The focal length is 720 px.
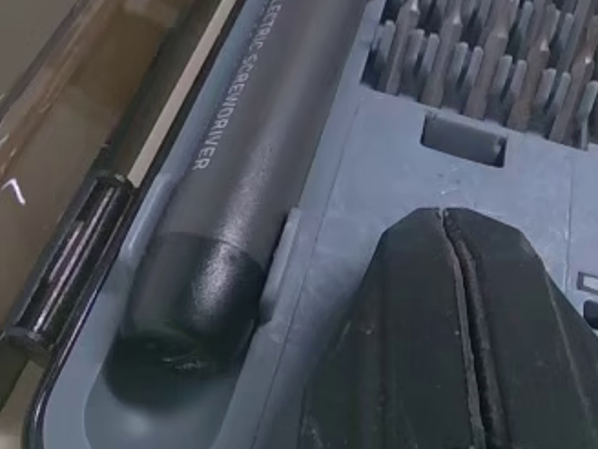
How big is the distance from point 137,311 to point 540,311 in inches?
1.87

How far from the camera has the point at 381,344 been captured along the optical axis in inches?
2.75

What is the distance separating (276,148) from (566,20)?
65 millimetres

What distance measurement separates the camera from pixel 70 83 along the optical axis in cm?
13.2

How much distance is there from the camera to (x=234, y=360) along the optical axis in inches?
3.54

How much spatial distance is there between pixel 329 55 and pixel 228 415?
59 mm

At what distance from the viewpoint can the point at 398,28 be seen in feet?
0.394

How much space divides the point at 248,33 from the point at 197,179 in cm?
3.1

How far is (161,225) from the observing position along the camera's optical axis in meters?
0.097

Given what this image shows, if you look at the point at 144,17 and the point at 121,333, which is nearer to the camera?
the point at 121,333

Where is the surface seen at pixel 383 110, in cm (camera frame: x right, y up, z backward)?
(1.4, 1.8, -11.4)

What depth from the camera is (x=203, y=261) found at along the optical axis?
9.0 cm

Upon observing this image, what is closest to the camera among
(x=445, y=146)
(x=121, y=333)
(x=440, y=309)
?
(x=440, y=309)

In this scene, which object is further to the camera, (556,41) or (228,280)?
(556,41)

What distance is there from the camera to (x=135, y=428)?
8.7cm

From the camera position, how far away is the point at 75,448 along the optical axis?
8.6cm

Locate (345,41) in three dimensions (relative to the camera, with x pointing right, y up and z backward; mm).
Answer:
(8, 31, -119)

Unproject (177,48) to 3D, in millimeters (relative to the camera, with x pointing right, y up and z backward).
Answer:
(-22, 33, -135)

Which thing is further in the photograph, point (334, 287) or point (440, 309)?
point (334, 287)

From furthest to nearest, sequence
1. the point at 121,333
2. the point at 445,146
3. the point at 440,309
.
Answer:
the point at 445,146
the point at 121,333
the point at 440,309

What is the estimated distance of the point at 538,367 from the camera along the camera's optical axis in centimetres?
6.1

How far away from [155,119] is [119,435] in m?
0.056

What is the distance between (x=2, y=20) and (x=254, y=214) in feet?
0.244
